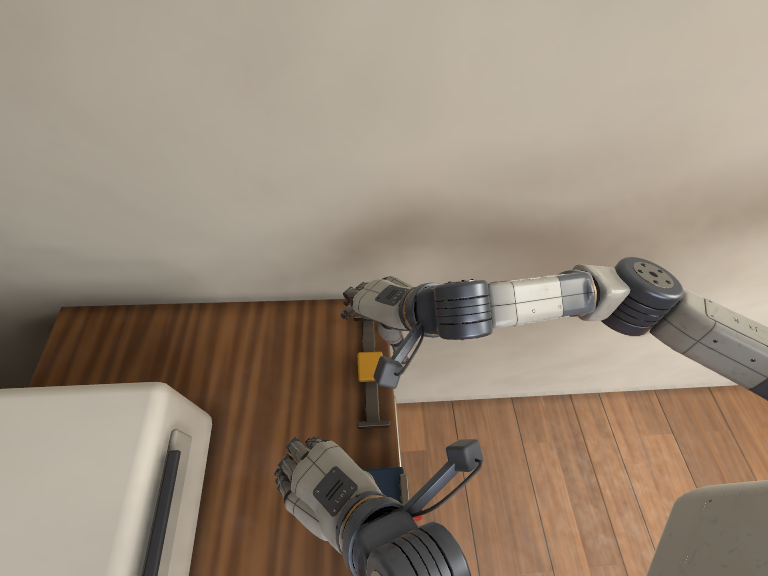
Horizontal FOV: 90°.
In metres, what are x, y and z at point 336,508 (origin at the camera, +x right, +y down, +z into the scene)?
(-0.044, 0.204, 0.353)

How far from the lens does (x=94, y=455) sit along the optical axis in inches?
18.47

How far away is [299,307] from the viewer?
83.9 centimetres

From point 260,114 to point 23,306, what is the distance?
72.8 centimetres

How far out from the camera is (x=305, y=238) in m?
0.666

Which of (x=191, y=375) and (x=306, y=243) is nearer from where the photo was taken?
(x=306, y=243)

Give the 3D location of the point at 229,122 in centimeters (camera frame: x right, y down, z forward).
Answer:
(-18.9, -20.2, 46.6)

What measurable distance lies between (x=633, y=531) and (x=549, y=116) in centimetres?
172.8

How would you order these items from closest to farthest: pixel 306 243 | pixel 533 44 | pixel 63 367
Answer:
pixel 533 44, pixel 306 243, pixel 63 367

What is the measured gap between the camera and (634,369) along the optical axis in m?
1.496

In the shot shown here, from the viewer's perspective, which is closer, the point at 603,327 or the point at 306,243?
the point at 306,243

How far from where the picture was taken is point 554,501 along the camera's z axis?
1.533m

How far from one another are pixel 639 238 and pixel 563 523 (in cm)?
128.8

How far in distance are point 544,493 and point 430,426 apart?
0.517 metres

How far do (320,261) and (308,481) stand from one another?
422mm

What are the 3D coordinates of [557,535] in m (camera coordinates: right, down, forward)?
(0.670, 0.956, 1.472)

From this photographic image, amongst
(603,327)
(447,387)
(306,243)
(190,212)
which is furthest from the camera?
(447,387)

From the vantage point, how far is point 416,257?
73.9 cm

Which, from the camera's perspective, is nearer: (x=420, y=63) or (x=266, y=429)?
(x=420, y=63)

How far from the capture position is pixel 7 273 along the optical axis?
2.270 feet

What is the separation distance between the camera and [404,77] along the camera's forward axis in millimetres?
433

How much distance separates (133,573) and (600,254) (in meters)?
0.891

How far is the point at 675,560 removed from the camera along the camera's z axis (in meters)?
0.479
